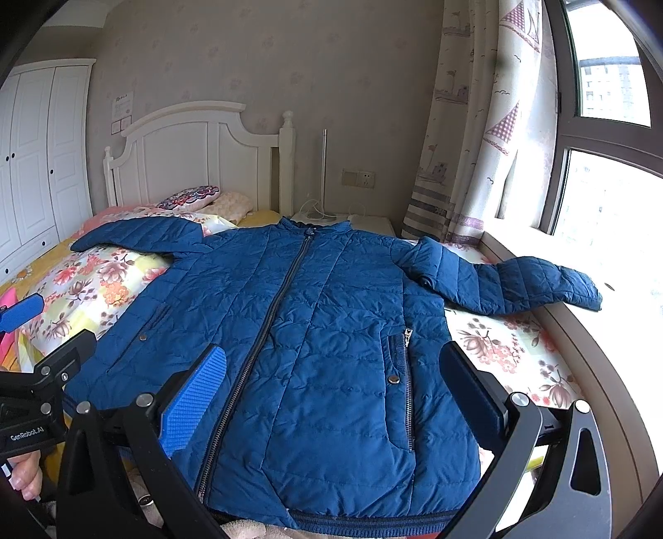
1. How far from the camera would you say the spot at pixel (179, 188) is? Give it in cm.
Approximately 132.8cm.
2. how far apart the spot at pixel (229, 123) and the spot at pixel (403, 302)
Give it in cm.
My estimate is 133.6cm.
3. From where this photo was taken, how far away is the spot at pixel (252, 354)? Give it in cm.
Looks like 29.2cm.
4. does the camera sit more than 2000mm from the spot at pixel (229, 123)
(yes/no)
No.
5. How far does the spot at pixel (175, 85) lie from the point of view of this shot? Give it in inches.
The spot at pixel (175, 85) sits about 40.6in away.
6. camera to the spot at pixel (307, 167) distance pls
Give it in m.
Looks like 1.280m.
